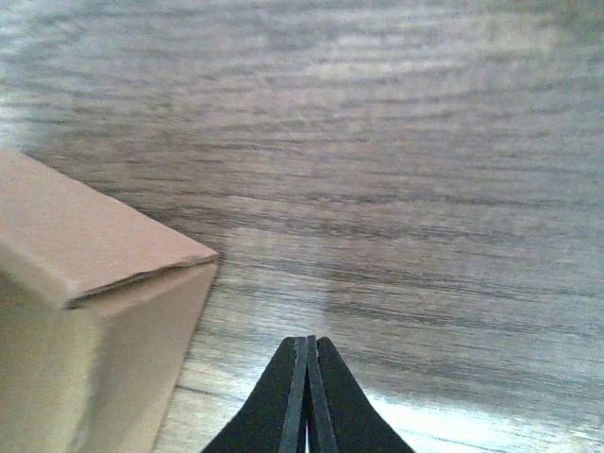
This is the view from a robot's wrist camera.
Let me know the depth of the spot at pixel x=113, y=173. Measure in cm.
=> approximately 12.7 centimeters
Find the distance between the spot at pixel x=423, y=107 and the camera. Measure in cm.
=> approximately 10.0 centimeters
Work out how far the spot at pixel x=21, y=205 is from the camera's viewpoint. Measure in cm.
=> approximately 9.2 centimeters
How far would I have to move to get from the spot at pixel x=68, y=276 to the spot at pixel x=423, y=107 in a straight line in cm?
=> approximately 9.4 centimeters
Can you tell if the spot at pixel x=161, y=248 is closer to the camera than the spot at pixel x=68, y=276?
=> nope
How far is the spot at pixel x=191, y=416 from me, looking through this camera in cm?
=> approximately 12.7 centimeters
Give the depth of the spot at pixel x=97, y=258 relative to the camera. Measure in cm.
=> approximately 8.2 centimeters
